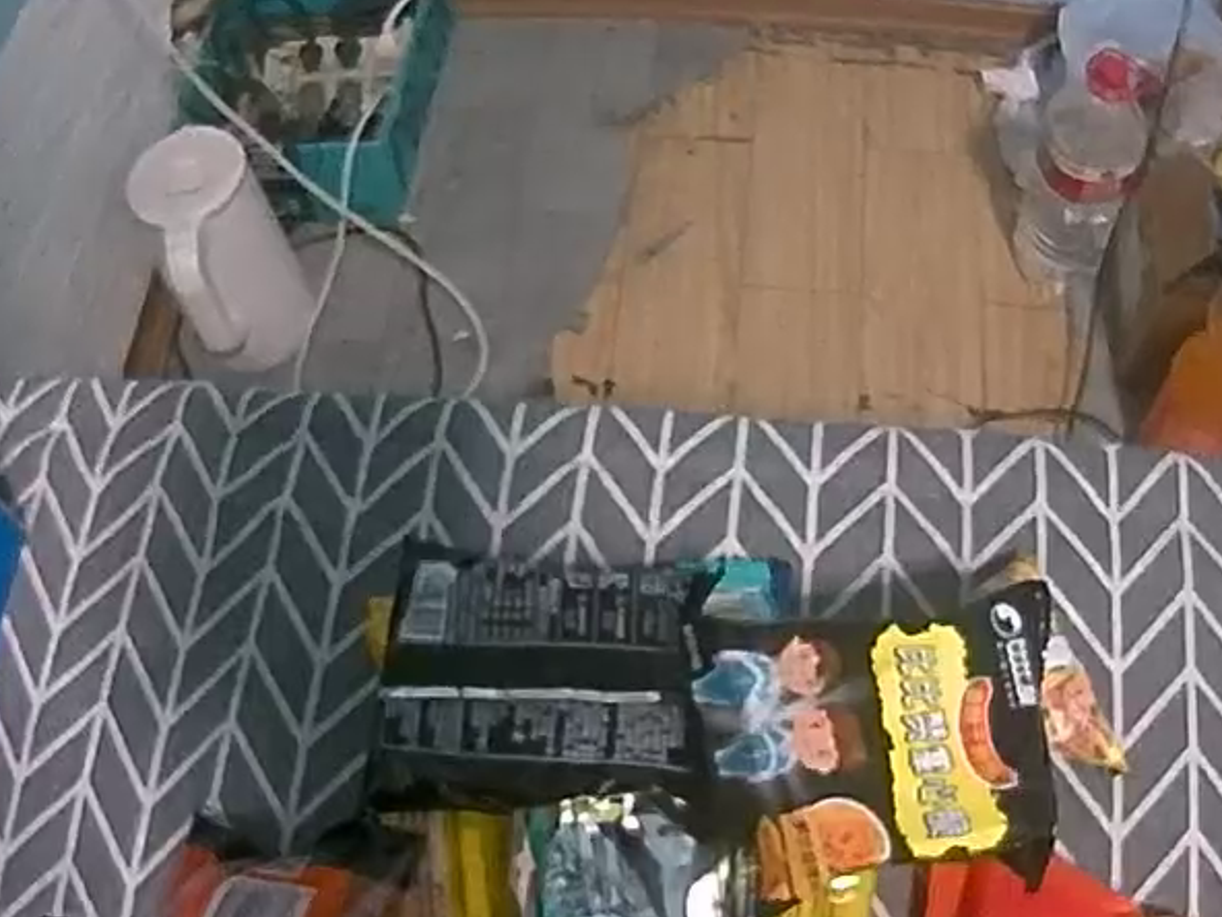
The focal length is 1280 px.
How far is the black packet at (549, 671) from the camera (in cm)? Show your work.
Real size ≈ 7.0 cm
Opposite edges: (540, 802), (557, 569)
Size in pixels = √((557 - 540)² + (802 - 569)²) = 234 px
Distance from the camera = focal length · real size / size in pixels = 1280 · 7.0 / 234 = 38.3 cm
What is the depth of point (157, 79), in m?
1.249
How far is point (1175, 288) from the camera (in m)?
1.101
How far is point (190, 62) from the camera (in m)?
1.287
